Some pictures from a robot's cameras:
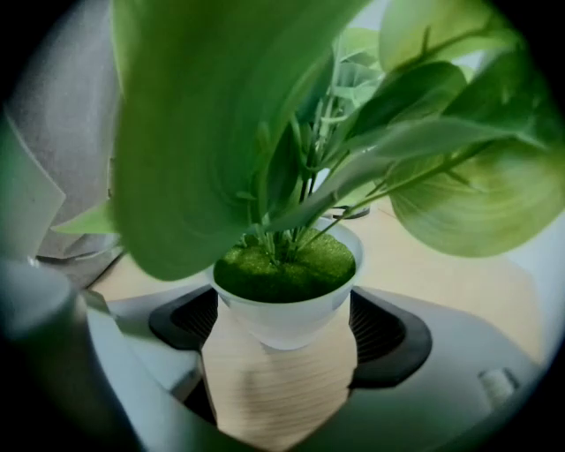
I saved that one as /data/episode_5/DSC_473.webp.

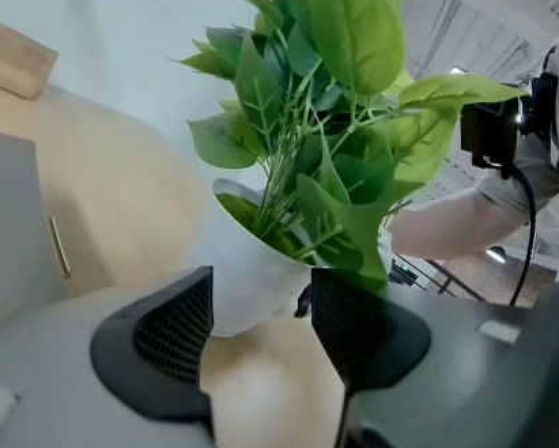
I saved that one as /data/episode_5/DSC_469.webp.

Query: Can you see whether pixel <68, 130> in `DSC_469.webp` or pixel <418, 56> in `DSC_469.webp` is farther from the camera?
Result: pixel <418, 56> in `DSC_469.webp`
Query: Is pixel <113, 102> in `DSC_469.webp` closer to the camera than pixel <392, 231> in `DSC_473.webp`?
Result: no
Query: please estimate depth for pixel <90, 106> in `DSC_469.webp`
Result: 30.7 cm
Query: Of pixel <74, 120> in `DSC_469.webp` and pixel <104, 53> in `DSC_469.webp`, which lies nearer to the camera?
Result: pixel <74, 120> in `DSC_469.webp`
